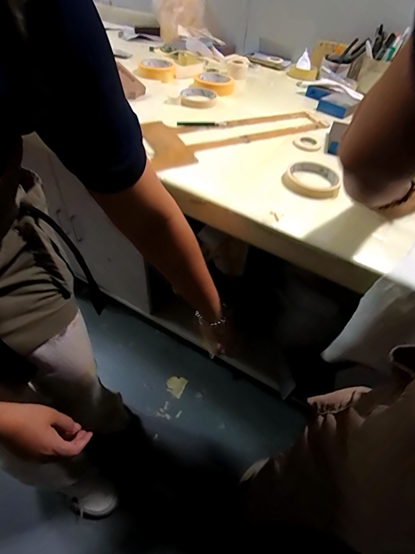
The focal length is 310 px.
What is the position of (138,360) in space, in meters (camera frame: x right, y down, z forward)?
(-0.236, 0.288, 1.077)

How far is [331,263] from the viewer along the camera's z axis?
1.337 feet

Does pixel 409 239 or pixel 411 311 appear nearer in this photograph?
pixel 411 311

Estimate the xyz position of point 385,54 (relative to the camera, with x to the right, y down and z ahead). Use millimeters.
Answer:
(469, -585, 816)

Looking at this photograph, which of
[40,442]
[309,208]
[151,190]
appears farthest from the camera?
[309,208]

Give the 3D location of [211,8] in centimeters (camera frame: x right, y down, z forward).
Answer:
(1.3, -93.3, 108.8)

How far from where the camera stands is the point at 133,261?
0.984 m

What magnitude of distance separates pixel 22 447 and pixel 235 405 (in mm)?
719

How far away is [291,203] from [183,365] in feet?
2.505

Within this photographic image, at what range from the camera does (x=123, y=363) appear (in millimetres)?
1057

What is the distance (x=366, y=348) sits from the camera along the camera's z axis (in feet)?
1.419

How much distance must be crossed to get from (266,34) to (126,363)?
118.4cm

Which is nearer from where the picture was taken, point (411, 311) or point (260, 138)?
point (411, 311)

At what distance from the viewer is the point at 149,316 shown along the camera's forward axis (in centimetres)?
109.9

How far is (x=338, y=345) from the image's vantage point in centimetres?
45.6

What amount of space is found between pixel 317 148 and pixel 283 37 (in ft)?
2.182

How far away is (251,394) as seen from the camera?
1.035m

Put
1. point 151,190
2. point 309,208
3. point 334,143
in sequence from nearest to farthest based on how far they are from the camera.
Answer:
1. point 151,190
2. point 309,208
3. point 334,143

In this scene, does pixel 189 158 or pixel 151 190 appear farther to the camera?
pixel 189 158

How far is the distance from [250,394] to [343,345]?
0.655m

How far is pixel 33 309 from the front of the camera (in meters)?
0.538

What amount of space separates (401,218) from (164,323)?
0.807 meters

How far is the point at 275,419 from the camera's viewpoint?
0.975 metres
